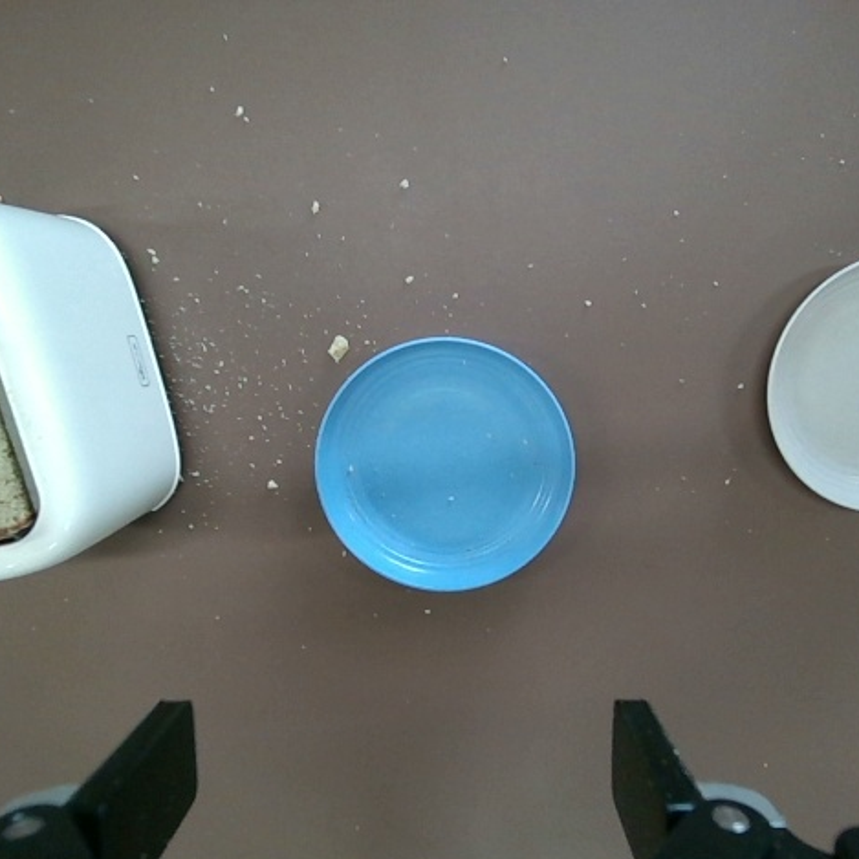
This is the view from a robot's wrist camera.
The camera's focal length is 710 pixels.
Sorting the image centre and the white toaster by x descending, which comes first, the centre or the object?
(A) the object
(B) the centre

B

If the photo were flipped horizontally, which side would the white toaster be on, left or right?
(A) left
(B) right

B

